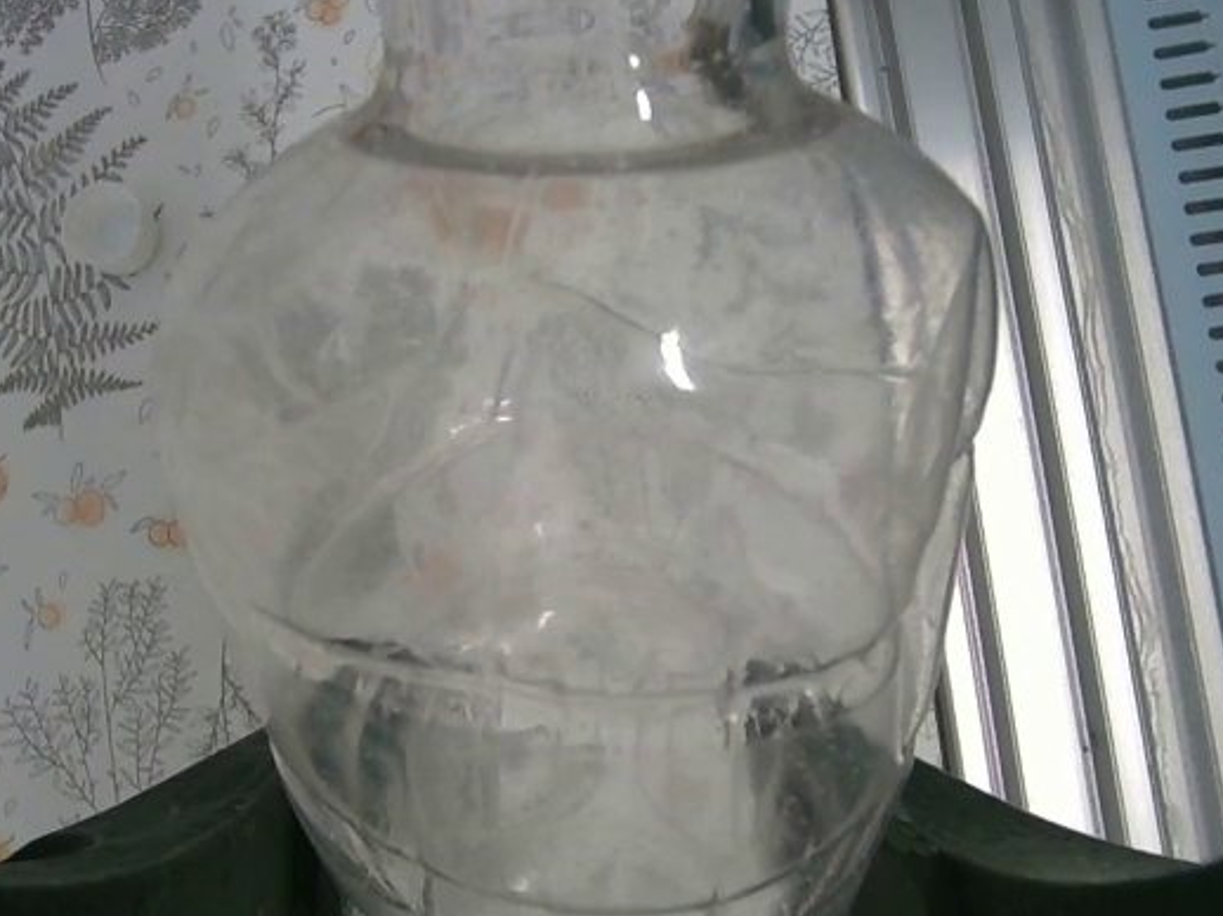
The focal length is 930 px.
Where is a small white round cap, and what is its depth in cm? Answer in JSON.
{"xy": [109, 223], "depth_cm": 34.8}
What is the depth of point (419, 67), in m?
0.351
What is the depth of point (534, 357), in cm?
33.1
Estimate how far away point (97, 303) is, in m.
0.346
